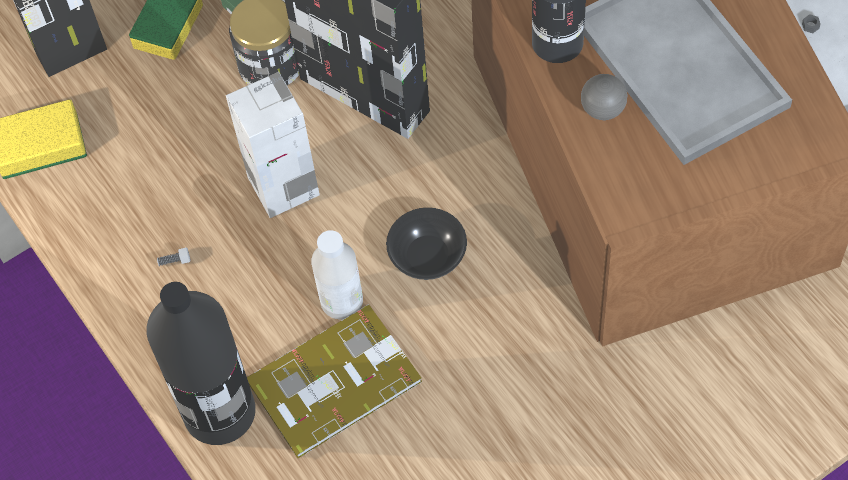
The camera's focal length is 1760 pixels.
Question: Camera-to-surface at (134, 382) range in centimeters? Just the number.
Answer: 214

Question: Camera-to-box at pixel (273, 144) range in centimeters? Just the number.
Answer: 210

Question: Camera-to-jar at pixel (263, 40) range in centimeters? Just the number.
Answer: 224

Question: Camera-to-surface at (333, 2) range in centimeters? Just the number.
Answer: 211

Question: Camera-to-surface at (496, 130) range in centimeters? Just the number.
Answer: 229

